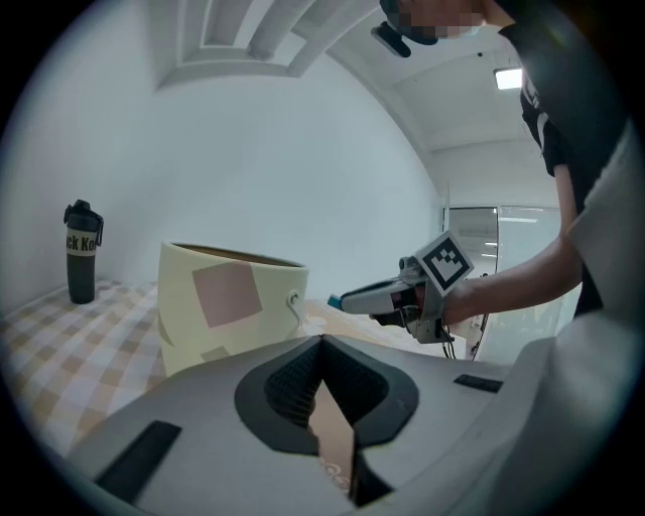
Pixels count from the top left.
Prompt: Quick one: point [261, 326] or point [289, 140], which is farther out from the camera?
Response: point [289, 140]

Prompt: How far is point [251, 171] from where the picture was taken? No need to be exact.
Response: 494 millimeters

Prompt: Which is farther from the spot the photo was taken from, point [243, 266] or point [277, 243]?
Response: point [277, 243]

